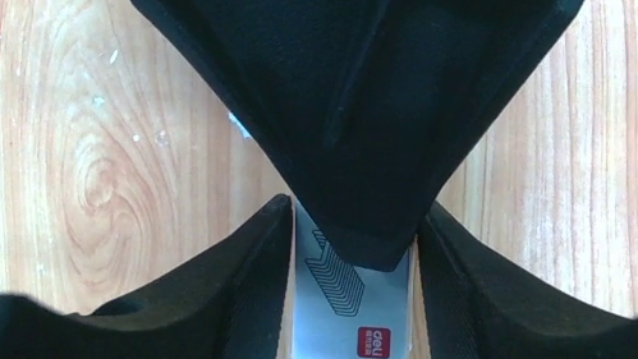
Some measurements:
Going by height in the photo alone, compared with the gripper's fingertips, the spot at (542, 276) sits lower.
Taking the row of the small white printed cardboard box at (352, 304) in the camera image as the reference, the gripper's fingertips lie above it.
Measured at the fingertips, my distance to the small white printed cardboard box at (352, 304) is 2.6 centimetres.
